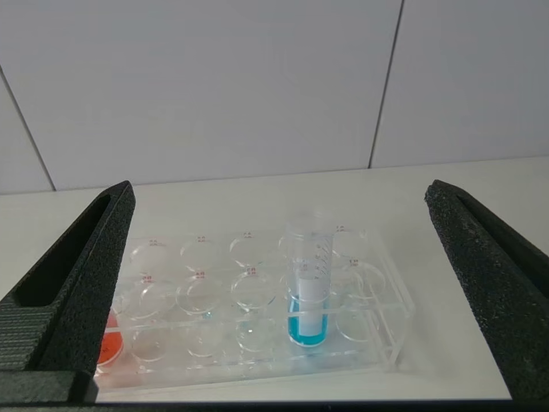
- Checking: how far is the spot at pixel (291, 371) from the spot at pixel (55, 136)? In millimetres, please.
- ~353 millimetres
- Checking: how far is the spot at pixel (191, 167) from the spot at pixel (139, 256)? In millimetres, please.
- ~135 millimetres
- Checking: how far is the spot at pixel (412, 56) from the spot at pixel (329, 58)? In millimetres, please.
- ~93 millimetres
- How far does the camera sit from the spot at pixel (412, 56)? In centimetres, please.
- ~40.7 centimetres
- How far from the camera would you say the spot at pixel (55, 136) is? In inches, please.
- ~15.9 inches
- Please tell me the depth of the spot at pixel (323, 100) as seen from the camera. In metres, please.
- ~0.425 metres
